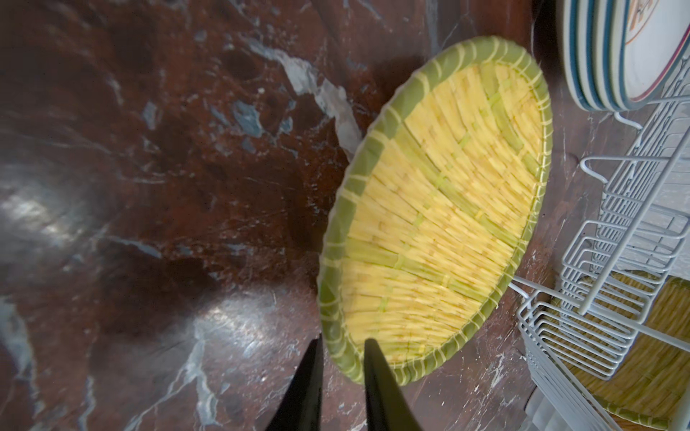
**Question:** how far left or right do the fingers have to go to be in line with the woven plate seen at (435, 214)
**Answer:** Right 5.1 cm.

**Question:** Along the approach direction, how far must the gripper still advance to reach the woven plate seen at (435, 214)?
**Answer:** 5.9 cm.

**Question:** Seen from my wrist camera, is the woven plate seen at (435, 214) above or below my line, and how far?
**Answer:** Up 2.7 cm.

